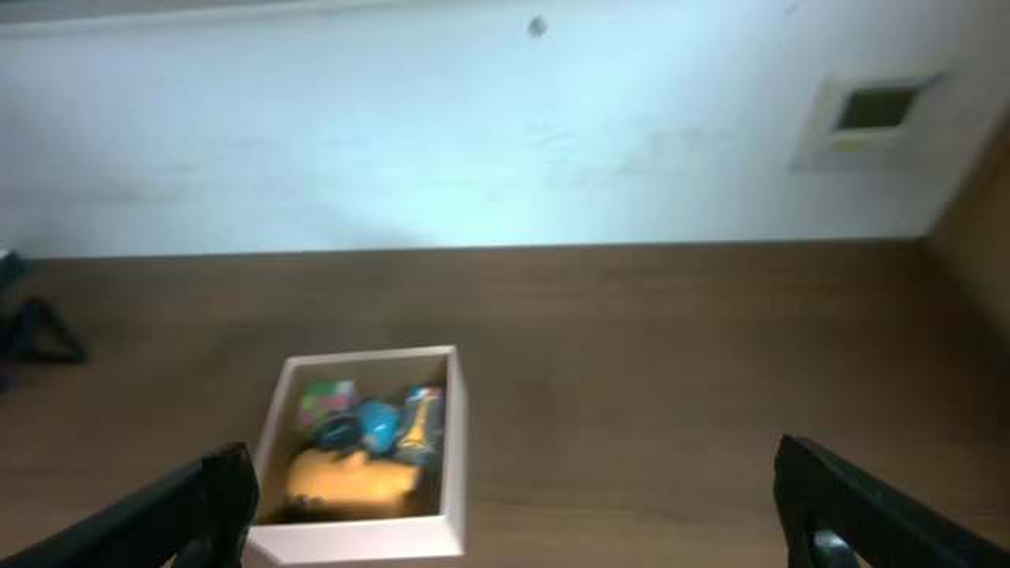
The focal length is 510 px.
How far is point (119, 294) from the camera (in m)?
0.82
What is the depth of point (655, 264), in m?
0.77
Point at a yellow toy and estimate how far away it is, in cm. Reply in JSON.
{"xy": [355, 486], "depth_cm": 50.1}
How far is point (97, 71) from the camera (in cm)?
65.4
